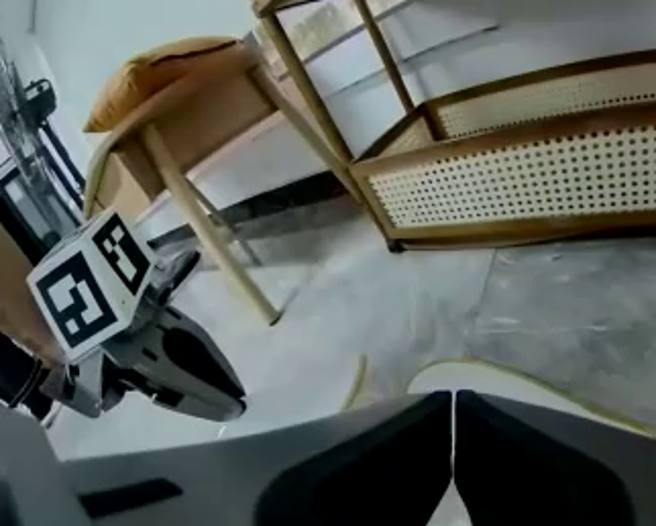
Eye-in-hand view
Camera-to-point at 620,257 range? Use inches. 10.5 inches
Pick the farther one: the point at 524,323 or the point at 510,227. The point at 510,227
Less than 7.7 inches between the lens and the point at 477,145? No
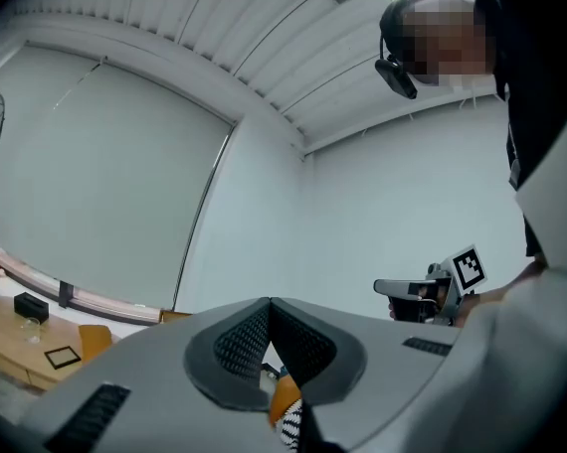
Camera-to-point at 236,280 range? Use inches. 44.8 inches
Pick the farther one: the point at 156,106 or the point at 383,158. The point at 383,158
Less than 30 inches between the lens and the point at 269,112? No
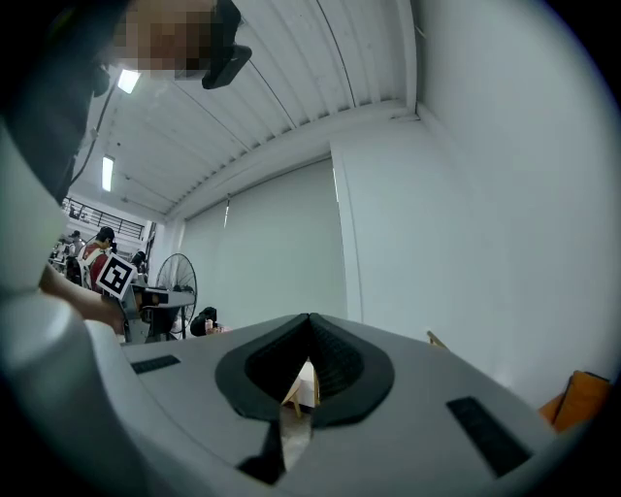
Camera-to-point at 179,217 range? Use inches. 104.5 inches
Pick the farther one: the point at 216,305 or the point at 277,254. The point at 216,305
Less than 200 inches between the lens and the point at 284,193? Yes
